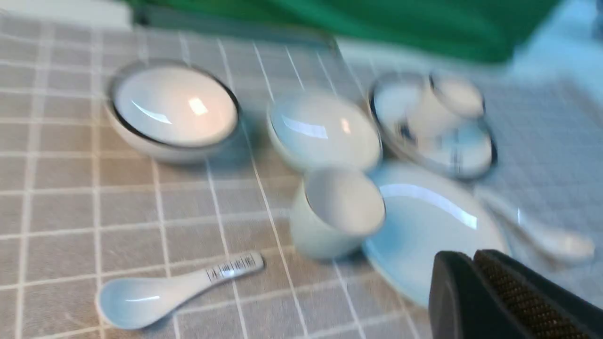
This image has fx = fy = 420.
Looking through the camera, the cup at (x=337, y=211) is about 373 mm away.
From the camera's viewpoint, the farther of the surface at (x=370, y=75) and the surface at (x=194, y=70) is the surface at (x=370, y=75).
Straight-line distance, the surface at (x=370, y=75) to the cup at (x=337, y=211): 316 mm.
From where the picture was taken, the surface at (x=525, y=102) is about 744 mm away.
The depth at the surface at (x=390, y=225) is 427 mm.
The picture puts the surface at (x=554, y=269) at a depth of 484 mm.
